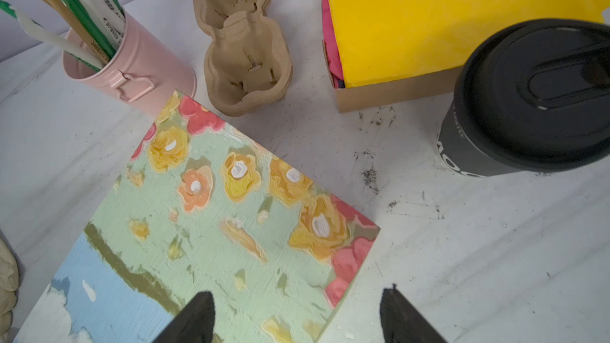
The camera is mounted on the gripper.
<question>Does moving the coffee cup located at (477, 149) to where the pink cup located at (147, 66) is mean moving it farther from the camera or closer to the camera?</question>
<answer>Farther</answer>
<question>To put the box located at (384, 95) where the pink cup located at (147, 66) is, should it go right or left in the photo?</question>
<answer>Left</answer>
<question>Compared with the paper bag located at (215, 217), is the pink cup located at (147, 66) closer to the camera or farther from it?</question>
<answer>Farther</answer>
